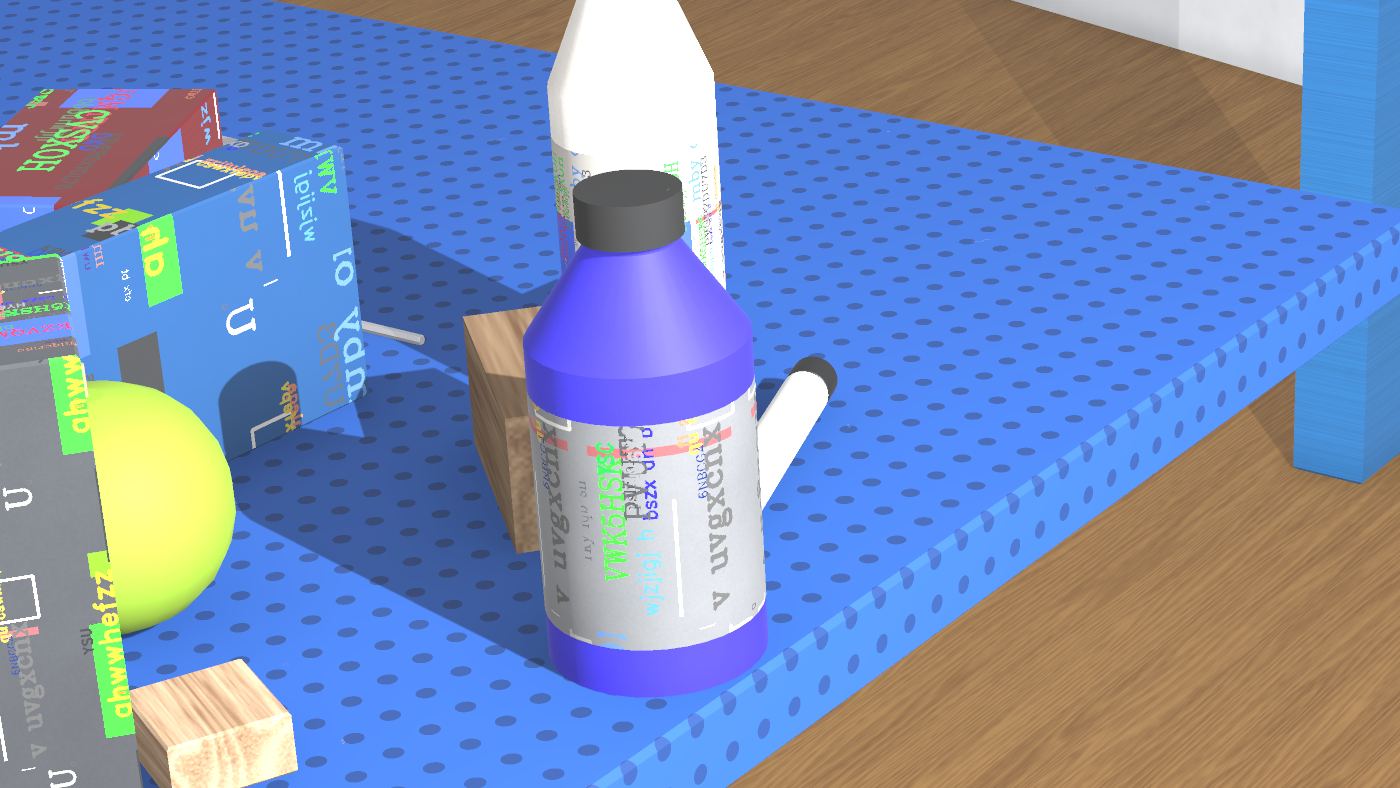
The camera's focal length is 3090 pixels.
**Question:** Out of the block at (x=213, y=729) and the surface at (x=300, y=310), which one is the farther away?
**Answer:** surface at (x=300, y=310)

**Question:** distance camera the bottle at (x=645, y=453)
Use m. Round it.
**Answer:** 0.84

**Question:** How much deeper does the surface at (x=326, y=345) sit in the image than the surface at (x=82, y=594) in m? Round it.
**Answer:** 0.38

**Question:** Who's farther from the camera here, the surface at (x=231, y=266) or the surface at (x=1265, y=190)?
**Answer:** surface at (x=1265, y=190)

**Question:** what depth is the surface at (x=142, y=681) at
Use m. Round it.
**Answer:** 0.89

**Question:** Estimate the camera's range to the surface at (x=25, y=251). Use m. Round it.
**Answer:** 0.96

